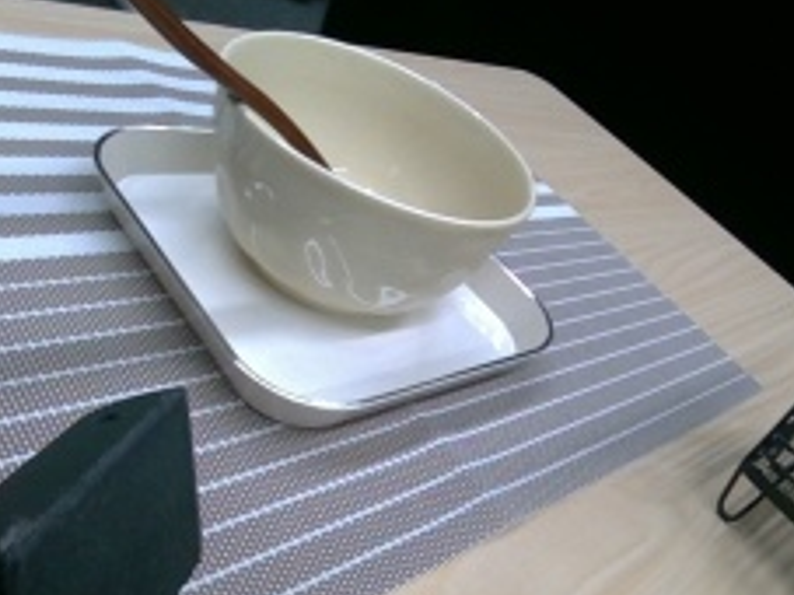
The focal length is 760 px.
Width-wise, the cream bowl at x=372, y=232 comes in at 0.102 m.
